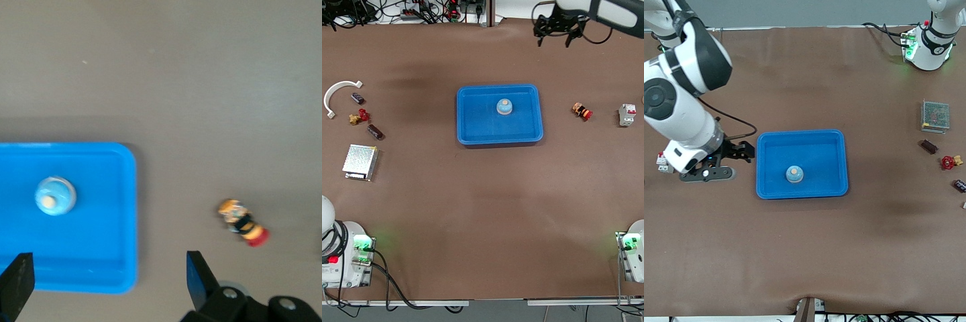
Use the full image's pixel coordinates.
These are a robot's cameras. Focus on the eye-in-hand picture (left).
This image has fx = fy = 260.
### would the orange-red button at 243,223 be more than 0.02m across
Yes.

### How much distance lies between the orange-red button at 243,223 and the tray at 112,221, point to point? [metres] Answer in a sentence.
Taking depth into account, the orange-red button at 243,223 and the tray at 112,221 are 0.213m apart.

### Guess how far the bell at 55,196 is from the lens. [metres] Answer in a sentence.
Measured from the camera, the bell at 55,196 is 0.419m away.

